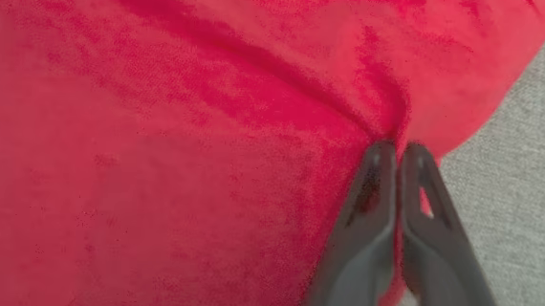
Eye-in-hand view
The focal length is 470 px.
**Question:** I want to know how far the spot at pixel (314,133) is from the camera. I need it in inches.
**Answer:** 4.9 in

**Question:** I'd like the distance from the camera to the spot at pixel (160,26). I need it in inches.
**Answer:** 5.0 in

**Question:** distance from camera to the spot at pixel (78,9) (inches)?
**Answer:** 5.0 in

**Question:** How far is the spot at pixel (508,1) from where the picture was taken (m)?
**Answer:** 0.116 m

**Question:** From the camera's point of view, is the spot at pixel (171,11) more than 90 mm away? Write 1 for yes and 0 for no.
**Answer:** 1

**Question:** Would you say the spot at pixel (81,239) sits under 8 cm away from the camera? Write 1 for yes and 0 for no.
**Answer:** 0

